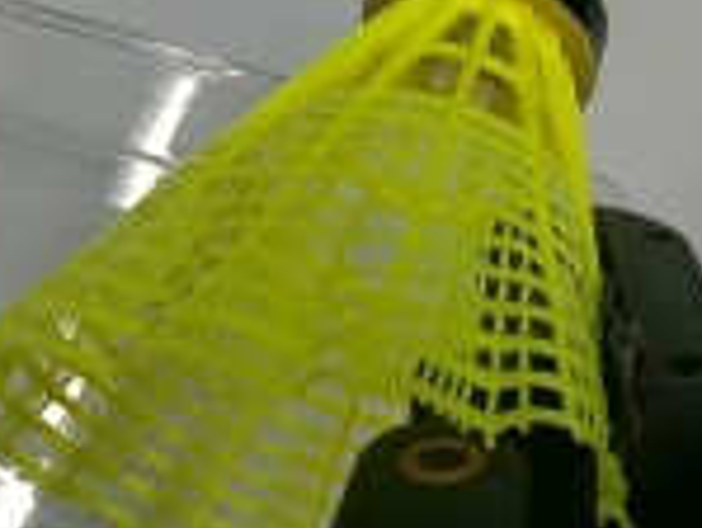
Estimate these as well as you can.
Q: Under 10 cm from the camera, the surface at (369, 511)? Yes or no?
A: Yes.
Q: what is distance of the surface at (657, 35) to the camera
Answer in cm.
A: It's 27.1 cm away.
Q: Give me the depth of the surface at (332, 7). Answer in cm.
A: Roughly 27.8 cm.
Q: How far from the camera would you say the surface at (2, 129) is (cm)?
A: The depth is 27.5 cm.
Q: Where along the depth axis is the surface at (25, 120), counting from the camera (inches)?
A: Looks like 10.9 in.
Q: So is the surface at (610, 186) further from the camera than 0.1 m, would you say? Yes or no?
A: Yes.
